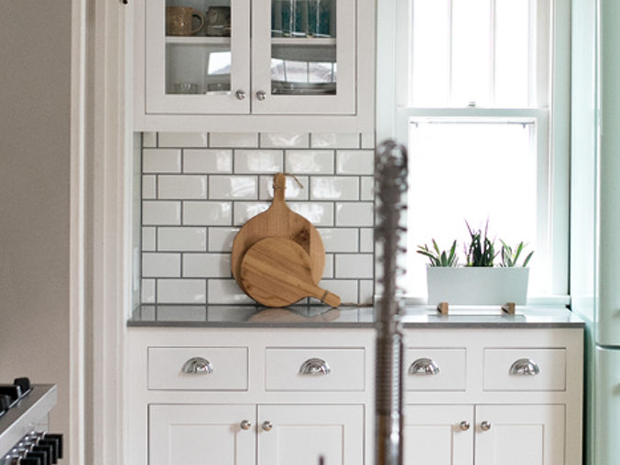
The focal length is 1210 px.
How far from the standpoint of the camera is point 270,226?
409cm

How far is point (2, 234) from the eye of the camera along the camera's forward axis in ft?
9.64

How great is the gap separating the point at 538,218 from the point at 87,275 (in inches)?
60.8

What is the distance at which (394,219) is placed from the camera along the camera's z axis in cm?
88

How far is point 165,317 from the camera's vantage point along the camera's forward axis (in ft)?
12.0

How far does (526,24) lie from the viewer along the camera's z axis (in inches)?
161

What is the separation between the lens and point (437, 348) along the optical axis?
11.7 feet

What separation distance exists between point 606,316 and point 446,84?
108 centimetres

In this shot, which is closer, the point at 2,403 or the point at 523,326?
the point at 2,403

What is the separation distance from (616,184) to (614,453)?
0.77m

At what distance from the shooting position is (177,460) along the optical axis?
3596mm

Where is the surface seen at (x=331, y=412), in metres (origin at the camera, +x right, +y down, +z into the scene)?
(0.06, 0.53, 3.56)

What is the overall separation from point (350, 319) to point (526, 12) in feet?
4.13

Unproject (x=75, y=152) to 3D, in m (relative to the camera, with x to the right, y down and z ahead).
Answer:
(-0.57, -0.19, 2.96)

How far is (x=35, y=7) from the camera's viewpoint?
115 inches

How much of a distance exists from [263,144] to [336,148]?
0.25 metres

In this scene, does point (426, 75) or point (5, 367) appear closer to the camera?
point (5, 367)

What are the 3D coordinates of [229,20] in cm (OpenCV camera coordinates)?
(-25, -65, 376)

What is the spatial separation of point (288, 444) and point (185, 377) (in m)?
0.36

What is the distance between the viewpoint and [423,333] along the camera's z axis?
3568 mm

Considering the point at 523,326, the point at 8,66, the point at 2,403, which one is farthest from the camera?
the point at 523,326

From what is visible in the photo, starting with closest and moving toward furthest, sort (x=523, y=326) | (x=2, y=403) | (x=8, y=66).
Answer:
(x=2, y=403), (x=8, y=66), (x=523, y=326)

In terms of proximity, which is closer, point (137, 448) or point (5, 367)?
point (5, 367)
